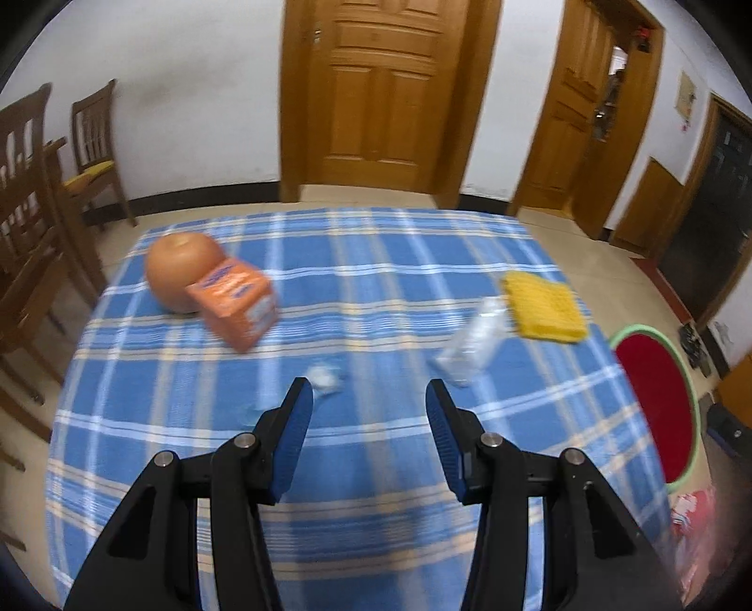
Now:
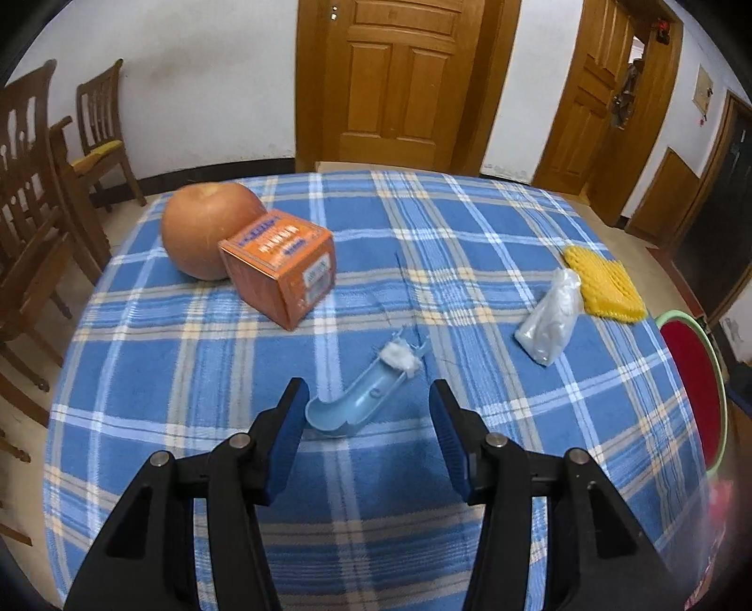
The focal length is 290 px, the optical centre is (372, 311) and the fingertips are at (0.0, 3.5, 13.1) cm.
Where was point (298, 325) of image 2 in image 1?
[247, 351]
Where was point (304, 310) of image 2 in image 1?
[251, 339]
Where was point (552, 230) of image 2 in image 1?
[497, 256]
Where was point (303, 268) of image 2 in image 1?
[246, 308]
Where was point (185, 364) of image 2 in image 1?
[165, 380]
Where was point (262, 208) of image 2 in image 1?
[223, 255]
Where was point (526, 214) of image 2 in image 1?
[472, 242]
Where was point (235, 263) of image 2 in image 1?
[199, 302]
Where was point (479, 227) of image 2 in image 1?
[421, 259]
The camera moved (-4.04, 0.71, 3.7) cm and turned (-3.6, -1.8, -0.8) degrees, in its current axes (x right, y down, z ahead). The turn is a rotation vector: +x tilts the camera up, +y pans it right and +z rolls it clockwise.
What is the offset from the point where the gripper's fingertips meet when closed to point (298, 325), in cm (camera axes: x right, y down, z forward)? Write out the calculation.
Match in image 1: (247, 351)
Lens distortion: too large to triangulate
Depth by eye ≈ 16.6 cm
Right of the camera = (x − centre x) × depth ÷ focal length = (298 − 372) × 16.6 ÷ 290 = -4.2 cm
Down from the camera = (y − centre y) × depth ÷ focal length = (325 − 311) × 16.6 ÷ 290 = 0.8 cm
From the fingertips = (right, down, depth) − fingertips = (-4.2, 0.8, 16.6) − (0.0, 3.5, 13.1) = (-4.2, -2.7, 3.5) cm
Between the fingers? no
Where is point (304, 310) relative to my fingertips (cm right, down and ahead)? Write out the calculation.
Match in image 1: (251, 339)
Lens distortion: too large to triangulate
Depth by eye ≈ 16.2 cm
Right of the camera = (x − centre x) × depth ÷ focal length = (304 − 372) × 16.2 ÷ 290 = -3.8 cm
Down from the camera = (y − centre y) × depth ÷ focal length = (310 − 311) × 16.2 ÷ 290 = -0.1 cm
From the fingertips = (right, down, depth) − fingertips = (-3.8, -0.1, 16.2) − (0.0, 3.5, 13.1) = (-3.8, -3.6, 3.1) cm
Between the fingers? no
